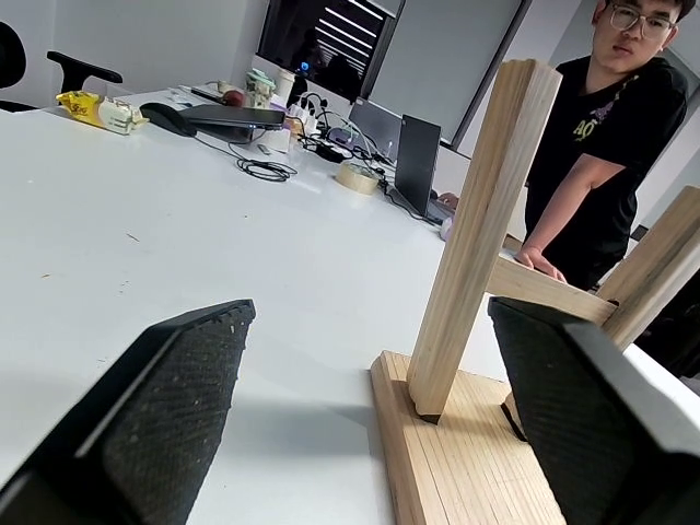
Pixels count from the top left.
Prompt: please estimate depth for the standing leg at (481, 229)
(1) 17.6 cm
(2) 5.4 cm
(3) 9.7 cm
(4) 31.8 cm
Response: 1

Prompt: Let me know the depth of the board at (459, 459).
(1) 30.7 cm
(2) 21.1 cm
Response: 2

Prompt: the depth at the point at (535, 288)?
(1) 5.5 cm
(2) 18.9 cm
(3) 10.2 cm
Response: 2

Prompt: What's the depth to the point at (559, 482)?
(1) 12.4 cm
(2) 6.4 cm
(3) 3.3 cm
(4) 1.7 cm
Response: 2

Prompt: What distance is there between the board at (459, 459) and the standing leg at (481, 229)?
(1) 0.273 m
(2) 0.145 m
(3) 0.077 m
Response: 2

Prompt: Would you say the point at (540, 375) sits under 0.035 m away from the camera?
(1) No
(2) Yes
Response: 1

